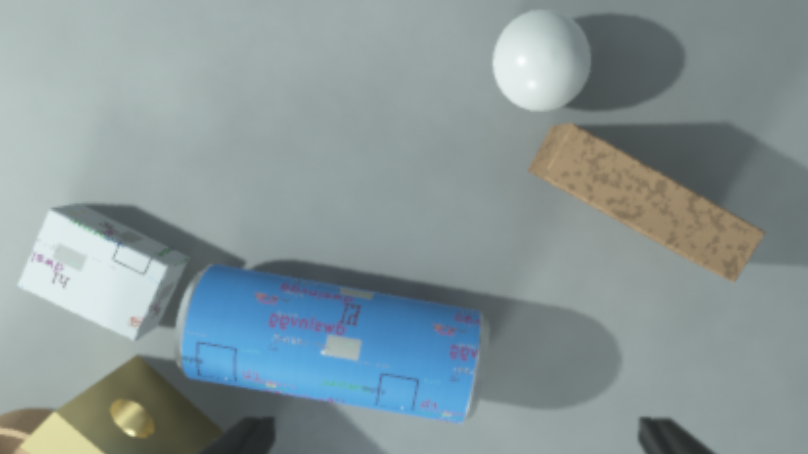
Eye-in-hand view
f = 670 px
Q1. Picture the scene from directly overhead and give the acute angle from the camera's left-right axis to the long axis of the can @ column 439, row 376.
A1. roughly 10 deg

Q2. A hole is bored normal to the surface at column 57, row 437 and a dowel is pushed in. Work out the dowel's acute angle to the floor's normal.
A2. roughly 0 deg

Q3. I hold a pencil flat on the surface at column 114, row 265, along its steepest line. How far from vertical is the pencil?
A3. roughly 90 deg

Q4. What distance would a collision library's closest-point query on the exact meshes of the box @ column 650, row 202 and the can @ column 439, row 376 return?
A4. roughly 67 millimetres

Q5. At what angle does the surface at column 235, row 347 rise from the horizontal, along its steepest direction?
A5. roughly 1 deg

